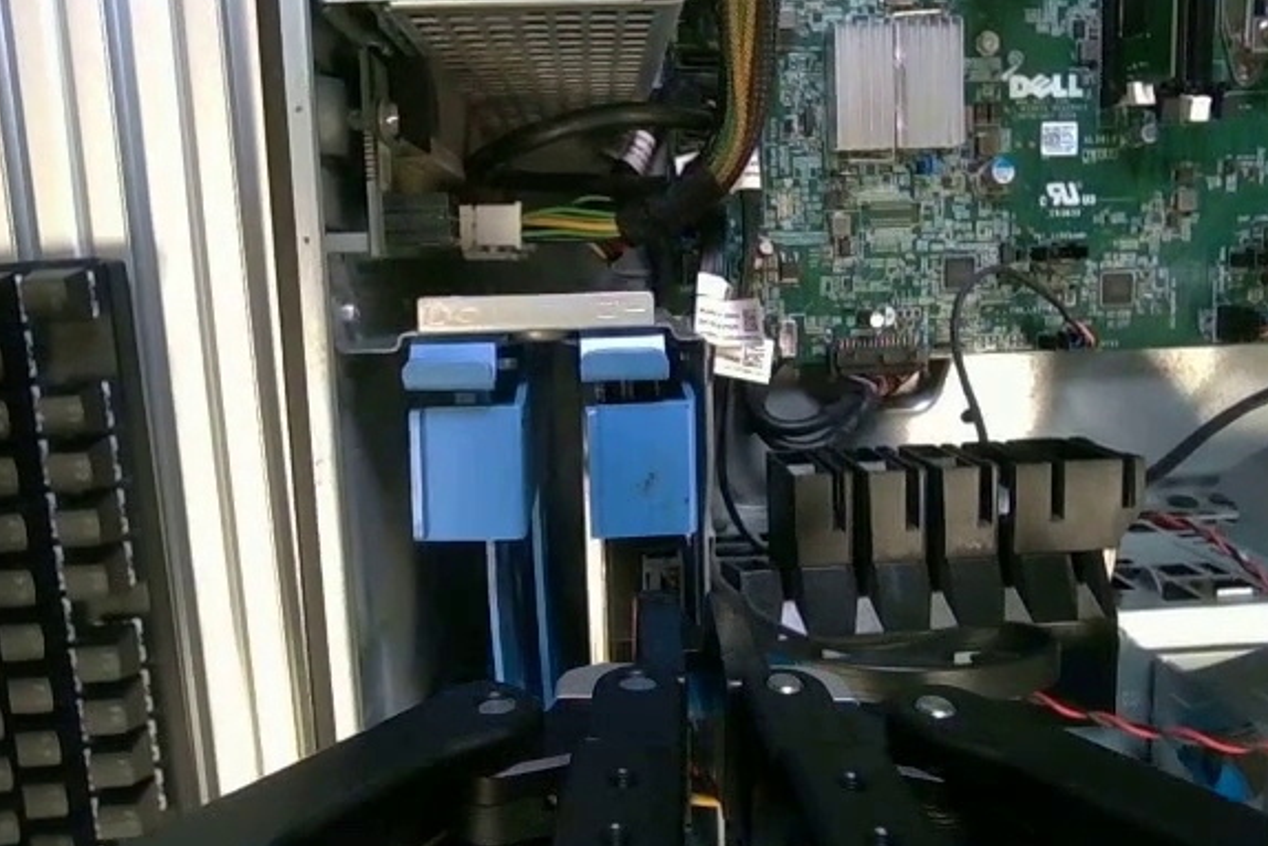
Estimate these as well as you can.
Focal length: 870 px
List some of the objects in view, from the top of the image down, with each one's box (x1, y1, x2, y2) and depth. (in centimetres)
- silver heatsink: [831, 13, 965, 152]; 29.1 cm
- black cable bundle: [464, 102, 716, 186]; 22.7 cm
- black cable bundle: [742, 382, 879, 451]; 30.2 cm
- black plastic bracket: [899, 446, 1005, 625]; 23.7 cm
- black plastic bracket: [848, 451, 932, 632]; 23.6 cm
- black plastic bracket: [767, 453, 857, 636]; 23.6 cm

